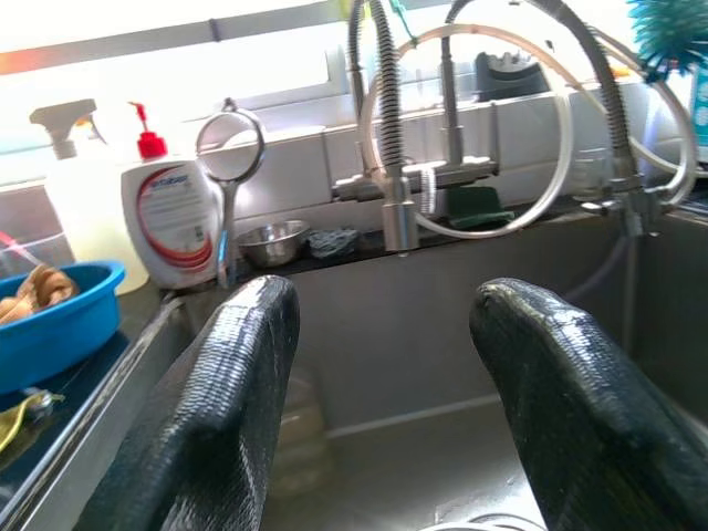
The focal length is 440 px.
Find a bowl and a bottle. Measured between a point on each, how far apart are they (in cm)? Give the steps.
Bowl: pixel (271, 246), depth ≈ 46.7 cm
Bottle: pixel (170, 199), depth ≈ 44.4 cm
Gap in the image plane ≈ 10.8 cm
Depth gap = 46.7 - 44.4 = 2.3 cm
Total distance = sqrt(gap in the image plane^2 + depth gap^2) = sqrt(10.8^2 + 2.3^2) = 11.0 cm
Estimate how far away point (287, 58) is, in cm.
55.3
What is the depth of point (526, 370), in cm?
7.8
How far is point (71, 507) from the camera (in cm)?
23.6
